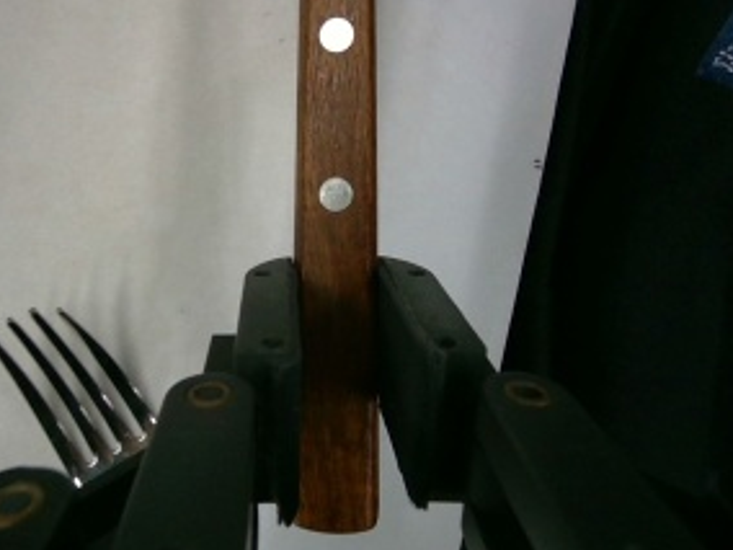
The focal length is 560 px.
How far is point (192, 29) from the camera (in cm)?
14.5
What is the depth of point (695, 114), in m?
0.191
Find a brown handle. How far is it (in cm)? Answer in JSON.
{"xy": [336, 89], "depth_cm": 8.6}
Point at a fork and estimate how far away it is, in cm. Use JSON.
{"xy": [112, 448], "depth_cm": 13.7}
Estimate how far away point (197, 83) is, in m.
0.145
